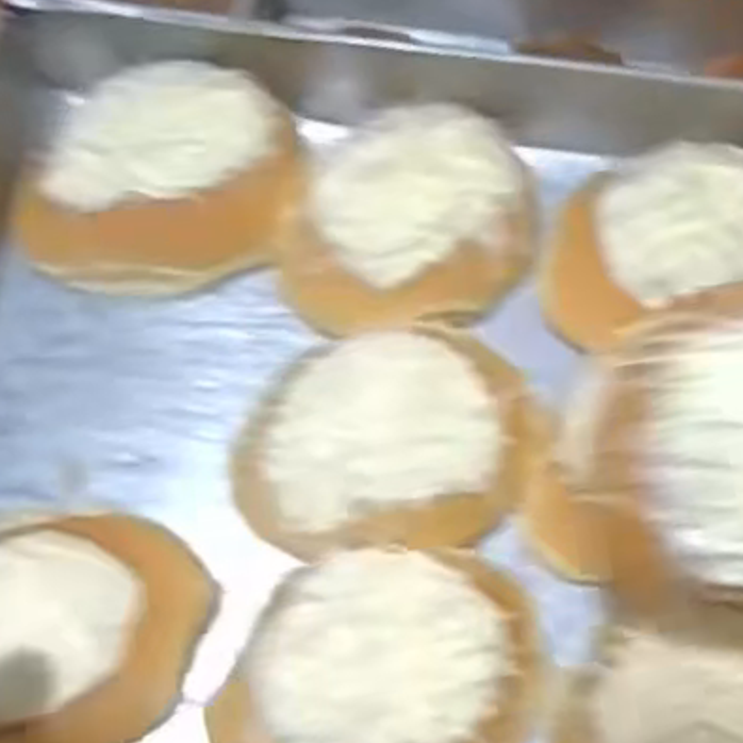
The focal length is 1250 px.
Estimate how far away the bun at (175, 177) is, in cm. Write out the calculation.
Opposite edges: (23, 179), (298, 177)
Real size ≈ 11.9 cm
Apparent size = √((298 - 23)² + (179 - 177)²) = 275 px
Distance = focal length · real size / apparent size = 1250 · 11.9 / 275 = 54.1 cm
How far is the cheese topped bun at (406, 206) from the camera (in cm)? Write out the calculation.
Opposite edges: (280, 229), (538, 229)
Real size ≈ 11.3 cm
Apparent size = 538 - 280 = 258 px
Distance = focal length · real size / apparent size = 1250 · 11.3 / 258 = 54.7 cm
